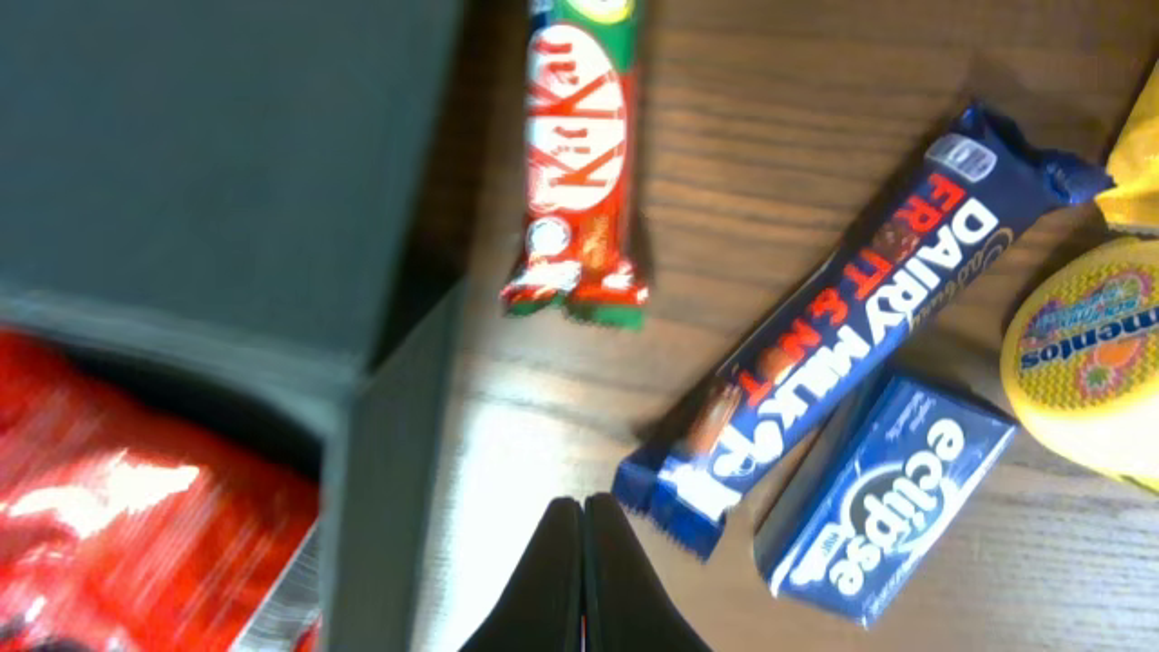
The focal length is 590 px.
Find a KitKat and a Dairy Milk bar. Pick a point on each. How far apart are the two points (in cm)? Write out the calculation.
KitKat: at (584, 145), depth ≈ 13.9 cm
Dairy Milk bar: at (852, 316), depth ≈ 15.1 cm
Offset across the image ≈ 8.0 cm
Depth offset = 15.1 − 13.9 = 1.2 cm
Distance = √(offset across the image² + depth offset²) = √(8.0² + 1.2²) = 8.1 cm
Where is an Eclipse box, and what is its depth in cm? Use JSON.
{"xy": [888, 498], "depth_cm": 16.6}
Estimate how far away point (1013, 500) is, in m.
0.189
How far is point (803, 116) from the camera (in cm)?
15.3
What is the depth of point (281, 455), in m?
0.194
